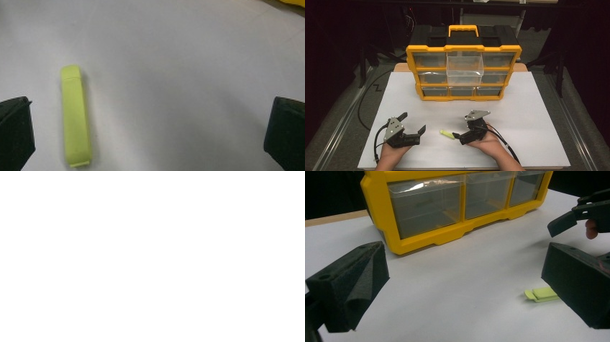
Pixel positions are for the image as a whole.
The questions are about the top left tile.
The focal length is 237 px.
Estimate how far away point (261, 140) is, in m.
0.129
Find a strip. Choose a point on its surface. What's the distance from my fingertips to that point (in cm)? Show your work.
Where the fingertips would meet: at (147, 111), depth ≈ 11.2 cm
Strip: at (76, 124), depth ≈ 13.6 cm
Forward = object depth - fingertip depth = 13.6 - 11.2 = 2.4 cm
Right of the fingertips ≈ -3.9 cm
Down from the fingertips ≈ 0.8 cm
Total distance = √(forward² + right² + down²) = √(2.4² + (-3.9)² + 0.8²) = 4.6 cm
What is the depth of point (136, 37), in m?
0.183
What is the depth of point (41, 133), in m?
0.145
